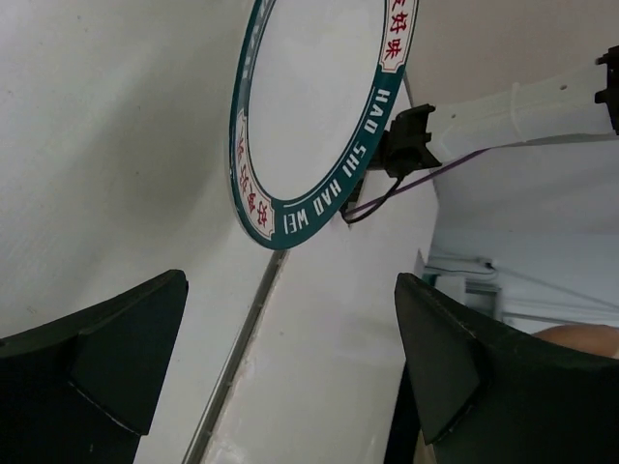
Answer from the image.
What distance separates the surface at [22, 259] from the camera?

24.4 cm

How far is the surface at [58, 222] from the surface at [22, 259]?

3.2 cm

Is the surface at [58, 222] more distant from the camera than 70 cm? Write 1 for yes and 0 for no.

0

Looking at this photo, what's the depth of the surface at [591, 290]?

217.5 cm

